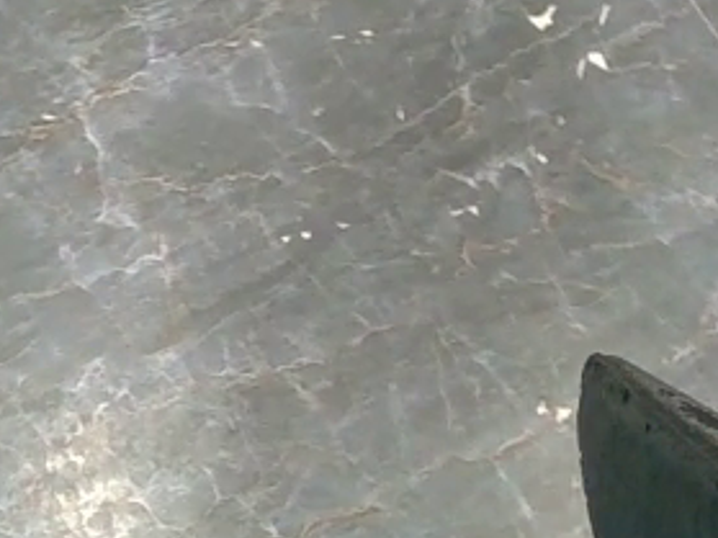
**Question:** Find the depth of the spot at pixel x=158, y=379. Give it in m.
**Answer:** 0.393 meters.

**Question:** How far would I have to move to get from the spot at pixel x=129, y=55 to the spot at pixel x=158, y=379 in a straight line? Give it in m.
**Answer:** 0.118 meters.

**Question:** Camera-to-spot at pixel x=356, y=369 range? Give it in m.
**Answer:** 0.399 meters.

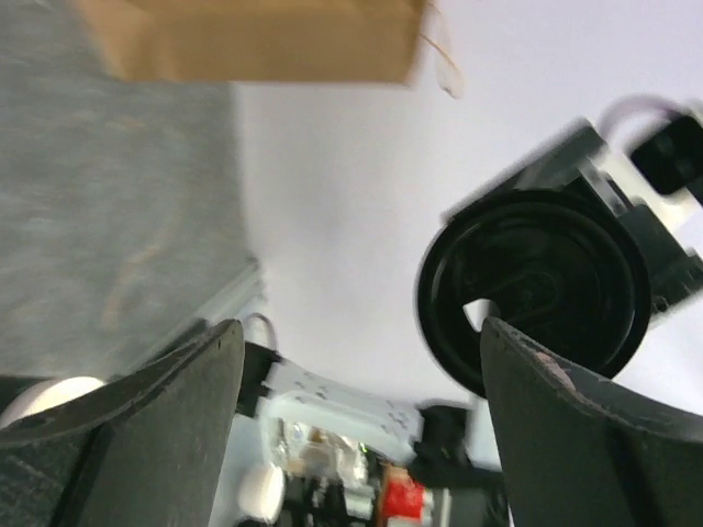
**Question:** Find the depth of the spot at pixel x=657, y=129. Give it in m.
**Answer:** 0.267 meters.

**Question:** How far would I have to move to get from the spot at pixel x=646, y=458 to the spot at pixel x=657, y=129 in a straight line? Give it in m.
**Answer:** 0.270 meters.

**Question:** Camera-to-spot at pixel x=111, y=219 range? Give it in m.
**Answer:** 0.508 meters.

